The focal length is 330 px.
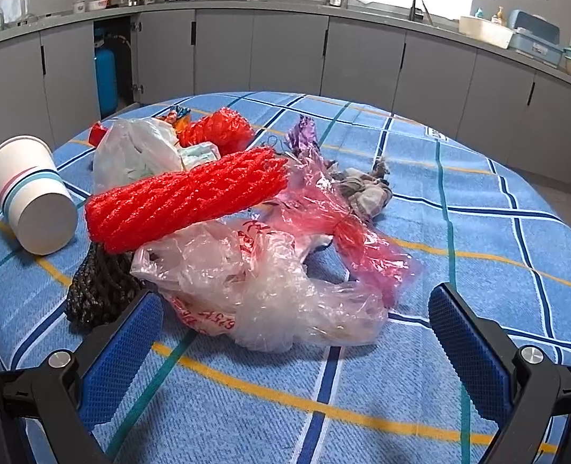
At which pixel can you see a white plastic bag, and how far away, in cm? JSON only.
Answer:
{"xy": [132, 157], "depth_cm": 16.1}

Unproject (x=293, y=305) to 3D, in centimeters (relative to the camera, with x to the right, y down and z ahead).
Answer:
(0.4, 3.4, 15.0)

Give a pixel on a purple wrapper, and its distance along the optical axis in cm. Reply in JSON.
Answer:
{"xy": [305, 133], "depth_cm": 36.9}

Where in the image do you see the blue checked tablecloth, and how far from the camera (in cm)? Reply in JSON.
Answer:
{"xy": [297, 448], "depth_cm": 12.3}

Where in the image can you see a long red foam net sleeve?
(184, 199)

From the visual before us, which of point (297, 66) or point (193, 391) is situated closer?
point (193, 391)

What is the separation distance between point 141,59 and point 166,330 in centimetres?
226.6

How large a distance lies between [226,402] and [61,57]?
181.9 centimetres

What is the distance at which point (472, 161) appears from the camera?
0.381 metres

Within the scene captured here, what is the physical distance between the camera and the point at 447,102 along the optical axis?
1.610 metres

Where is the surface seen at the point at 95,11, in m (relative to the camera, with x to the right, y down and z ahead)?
(-1.083, -1.191, 1.300)

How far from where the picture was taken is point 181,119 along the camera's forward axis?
38.5cm

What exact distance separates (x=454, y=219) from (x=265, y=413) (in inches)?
9.67

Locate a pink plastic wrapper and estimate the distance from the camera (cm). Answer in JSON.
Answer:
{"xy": [350, 230], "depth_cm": 19.6}

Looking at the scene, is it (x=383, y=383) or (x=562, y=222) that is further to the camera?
(x=562, y=222)

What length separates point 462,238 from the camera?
0.848 ft

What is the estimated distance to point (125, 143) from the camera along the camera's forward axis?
160 millimetres

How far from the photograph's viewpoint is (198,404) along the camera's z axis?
0.453 feet

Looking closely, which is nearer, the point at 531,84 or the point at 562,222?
the point at 562,222

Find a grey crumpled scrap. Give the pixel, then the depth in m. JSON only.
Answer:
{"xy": [368, 188], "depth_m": 0.267}

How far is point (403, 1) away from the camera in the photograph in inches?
68.50

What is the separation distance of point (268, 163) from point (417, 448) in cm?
16.5

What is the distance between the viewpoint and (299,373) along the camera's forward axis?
0.157 m
